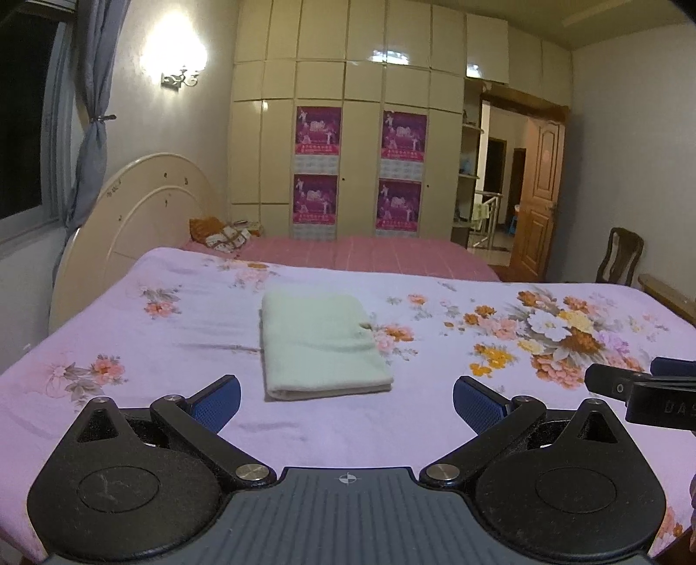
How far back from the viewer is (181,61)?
124.5cm

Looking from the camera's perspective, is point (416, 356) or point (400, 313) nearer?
point (416, 356)

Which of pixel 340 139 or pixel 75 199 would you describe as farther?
pixel 340 139

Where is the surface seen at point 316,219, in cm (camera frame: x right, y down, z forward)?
(-26.2, -70.8, 272.3)

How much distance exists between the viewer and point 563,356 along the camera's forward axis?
1.814ft

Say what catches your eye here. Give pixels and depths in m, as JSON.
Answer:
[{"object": "floral bedspread", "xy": [428, 406], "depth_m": 0.429}, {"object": "pale green cloth", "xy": [324, 343], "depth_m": 0.510}]

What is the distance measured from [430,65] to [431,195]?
1.19m

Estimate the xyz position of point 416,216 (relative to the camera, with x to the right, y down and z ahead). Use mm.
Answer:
(602, -761, 2765)

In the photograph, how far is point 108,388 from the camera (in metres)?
0.37

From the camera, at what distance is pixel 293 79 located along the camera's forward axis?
2.18 m

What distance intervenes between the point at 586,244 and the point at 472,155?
1.39 m

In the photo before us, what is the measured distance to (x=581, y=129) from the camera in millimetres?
2189

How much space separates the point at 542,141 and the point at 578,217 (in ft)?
2.93

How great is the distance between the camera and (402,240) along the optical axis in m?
2.30

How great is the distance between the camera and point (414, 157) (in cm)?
253.4

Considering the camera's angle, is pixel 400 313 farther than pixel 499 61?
No

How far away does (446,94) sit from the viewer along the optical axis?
2.28 meters

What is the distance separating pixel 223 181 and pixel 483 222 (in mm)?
3824
